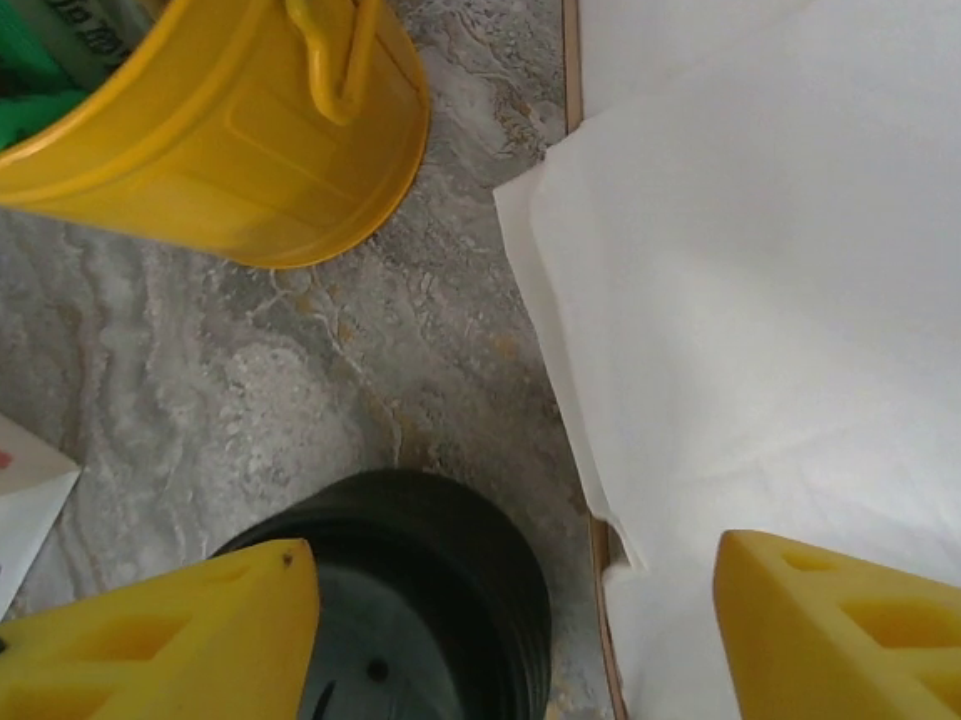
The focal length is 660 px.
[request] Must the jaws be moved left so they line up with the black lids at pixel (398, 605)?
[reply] Yes
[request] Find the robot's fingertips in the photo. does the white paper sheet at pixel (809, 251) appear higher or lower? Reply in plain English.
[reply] In the photo, the white paper sheet at pixel (809, 251) appears higher than the robot's fingertips.
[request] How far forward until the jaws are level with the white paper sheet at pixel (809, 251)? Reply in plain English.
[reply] Only counting the approach direction, the white paper sheet at pixel (809, 251) is forward of the fingertip plane by 8.5 centimeters.
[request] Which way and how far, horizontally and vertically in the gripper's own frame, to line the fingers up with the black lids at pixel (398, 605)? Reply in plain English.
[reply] To line the gripper up with the black lids at pixel (398, 605) in its own frame, it should move 2.3 centimeters left and 3.7 centimeters down.
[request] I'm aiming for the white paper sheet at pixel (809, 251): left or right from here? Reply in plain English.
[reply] Compared with the jaws, the white paper sheet at pixel (809, 251) is off to the right.
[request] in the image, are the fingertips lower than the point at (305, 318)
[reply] Yes.
